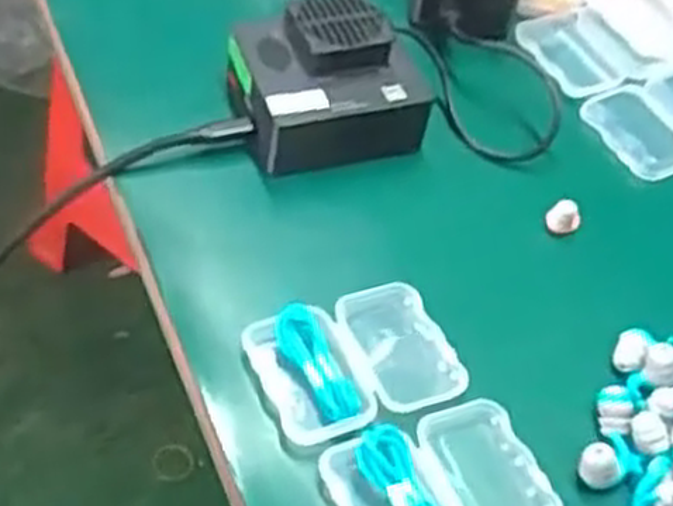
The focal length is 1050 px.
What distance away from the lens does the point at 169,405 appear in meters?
1.20

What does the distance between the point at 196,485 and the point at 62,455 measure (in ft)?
0.52

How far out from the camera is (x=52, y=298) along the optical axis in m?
1.25

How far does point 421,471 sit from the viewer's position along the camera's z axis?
0.38 m

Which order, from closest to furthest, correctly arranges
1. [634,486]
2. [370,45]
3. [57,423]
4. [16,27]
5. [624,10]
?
[634,486] → [370,45] → [624,10] → [57,423] → [16,27]

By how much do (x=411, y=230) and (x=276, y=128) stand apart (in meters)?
0.08

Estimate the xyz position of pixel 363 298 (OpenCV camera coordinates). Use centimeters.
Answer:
(1.1, 1.8, 42.7)

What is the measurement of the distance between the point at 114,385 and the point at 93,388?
0.082ft

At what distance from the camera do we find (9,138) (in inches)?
55.10

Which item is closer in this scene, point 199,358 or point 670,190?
point 199,358

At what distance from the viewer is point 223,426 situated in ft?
1.27

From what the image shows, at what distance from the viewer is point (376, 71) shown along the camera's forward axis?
0.48m

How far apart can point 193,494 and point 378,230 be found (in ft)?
2.48

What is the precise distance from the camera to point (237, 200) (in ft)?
1.54

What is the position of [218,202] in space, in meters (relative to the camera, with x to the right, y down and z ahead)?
(-0.052, -0.023, 0.466)

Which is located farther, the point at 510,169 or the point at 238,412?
the point at 510,169

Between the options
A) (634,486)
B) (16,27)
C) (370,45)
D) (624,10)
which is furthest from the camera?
(16,27)

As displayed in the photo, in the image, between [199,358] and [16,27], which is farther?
[16,27]

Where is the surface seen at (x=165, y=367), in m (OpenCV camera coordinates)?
(-0.204, 0.136, 1.236)

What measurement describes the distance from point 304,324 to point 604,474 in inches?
4.87

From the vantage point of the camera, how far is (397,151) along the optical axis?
1.634ft

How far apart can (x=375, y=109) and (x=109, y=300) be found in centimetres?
87.0

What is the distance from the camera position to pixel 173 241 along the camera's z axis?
451 millimetres
